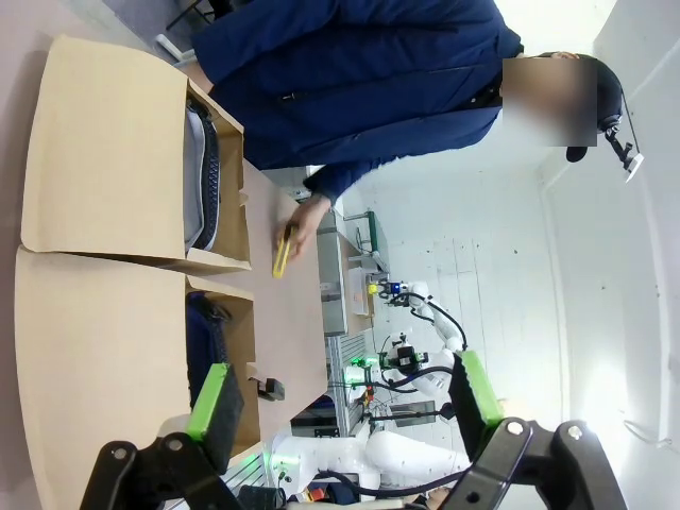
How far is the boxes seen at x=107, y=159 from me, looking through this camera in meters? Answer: around 0.32 m
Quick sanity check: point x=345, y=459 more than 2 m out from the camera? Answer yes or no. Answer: no
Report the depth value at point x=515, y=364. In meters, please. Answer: around 3.40 m
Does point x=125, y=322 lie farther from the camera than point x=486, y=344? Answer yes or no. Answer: no
